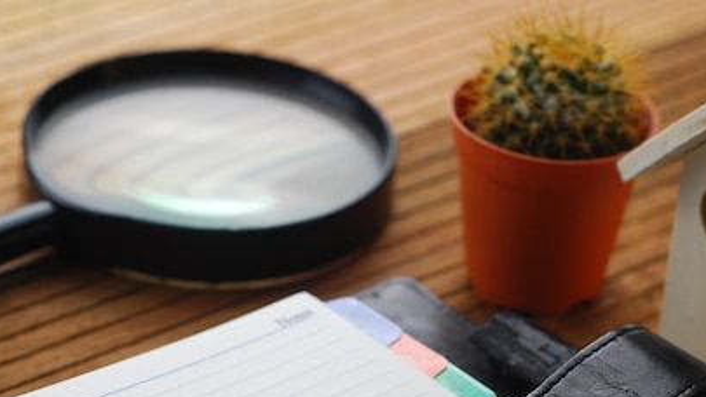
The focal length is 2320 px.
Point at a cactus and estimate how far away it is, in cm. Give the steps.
Position in the image: (556, 91)
Endpoints: (468, 84), (638, 100)
Span in pixels = √((638 - 468)² + (100 - 84)²) = 171 px
Real span ≈ 4.3 cm
Distance from the camera = focal length × real span / span in pixels = 2320 × 4.3 / 171 = 58.3 cm
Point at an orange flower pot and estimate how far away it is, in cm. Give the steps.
Position in the image: (537, 222)
Endpoints: (450, 101), (595, 296)
Span in pixels = √((595 - 450)² + (296 - 101)²) = 243 px
Real span ≈ 6.2 cm
Distance from the camera = focal length × real span / span in pixels = 2320 × 6.2 / 243 = 59.2 cm
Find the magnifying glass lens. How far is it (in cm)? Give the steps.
Position in the image: (204, 155)
Endpoints: (33, 145), (382, 162)
Span in pixels = √((382 - 33)² + (162 - 145)²) = 349 px
Real span ≈ 9.6 cm
Distance from the camera = focal length × real span / span in pixels = 2320 × 9.6 / 349 = 63.8 cm
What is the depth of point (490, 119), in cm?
58.5
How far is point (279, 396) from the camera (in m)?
0.520
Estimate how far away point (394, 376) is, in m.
0.529
